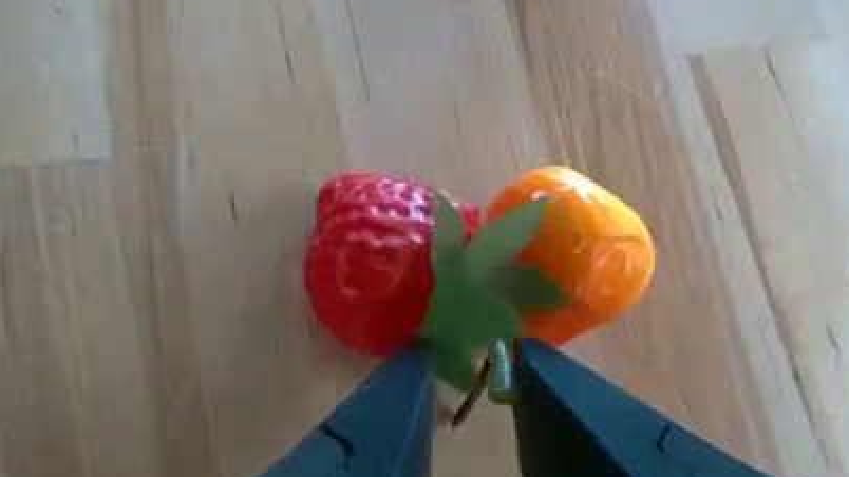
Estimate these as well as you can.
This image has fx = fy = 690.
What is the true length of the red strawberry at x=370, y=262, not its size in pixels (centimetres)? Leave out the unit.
3.2
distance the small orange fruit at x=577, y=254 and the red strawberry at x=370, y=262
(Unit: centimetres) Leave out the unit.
3.4
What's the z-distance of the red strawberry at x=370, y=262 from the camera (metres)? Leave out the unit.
0.114
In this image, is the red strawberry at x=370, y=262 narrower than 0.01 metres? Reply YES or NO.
NO
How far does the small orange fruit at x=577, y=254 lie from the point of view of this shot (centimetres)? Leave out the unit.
11.3
